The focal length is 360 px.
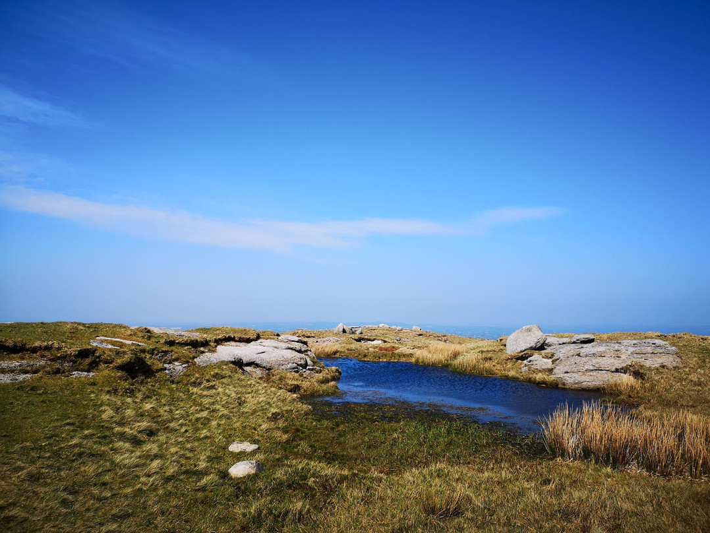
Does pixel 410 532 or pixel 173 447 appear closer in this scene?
pixel 410 532

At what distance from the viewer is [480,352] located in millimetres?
46234

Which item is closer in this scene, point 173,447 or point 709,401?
point 173,447

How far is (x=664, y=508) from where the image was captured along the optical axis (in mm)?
9279

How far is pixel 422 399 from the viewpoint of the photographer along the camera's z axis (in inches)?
1081

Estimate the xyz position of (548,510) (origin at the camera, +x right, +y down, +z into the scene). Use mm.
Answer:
(5132, 6481, 9554)

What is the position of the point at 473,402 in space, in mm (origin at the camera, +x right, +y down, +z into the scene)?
(8810, 10144, 26821)

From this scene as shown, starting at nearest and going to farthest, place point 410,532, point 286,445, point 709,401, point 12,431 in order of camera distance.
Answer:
point 410,532 < point 12,431 < point 286,445 < point 709,401

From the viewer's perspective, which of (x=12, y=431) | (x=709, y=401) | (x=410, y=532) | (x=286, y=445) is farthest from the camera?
(x=709, y=401)

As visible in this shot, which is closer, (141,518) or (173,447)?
(141,518)

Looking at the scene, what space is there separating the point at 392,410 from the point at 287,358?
1170 centimetres

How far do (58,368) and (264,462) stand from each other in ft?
38.4

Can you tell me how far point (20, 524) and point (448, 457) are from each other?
43.8 ft

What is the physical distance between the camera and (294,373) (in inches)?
1189

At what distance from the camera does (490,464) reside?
45.5 ft

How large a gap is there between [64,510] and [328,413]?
47.5ft

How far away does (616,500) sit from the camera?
32.1ft

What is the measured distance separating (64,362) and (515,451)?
71.3 ft

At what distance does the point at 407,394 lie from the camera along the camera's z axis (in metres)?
29.5

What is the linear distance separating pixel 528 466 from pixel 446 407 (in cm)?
1136

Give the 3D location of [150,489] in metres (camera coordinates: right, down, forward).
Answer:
(-5.76, 6.32, 10.17)

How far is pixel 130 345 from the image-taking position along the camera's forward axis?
74.3 ft

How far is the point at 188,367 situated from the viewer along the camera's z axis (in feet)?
77.9
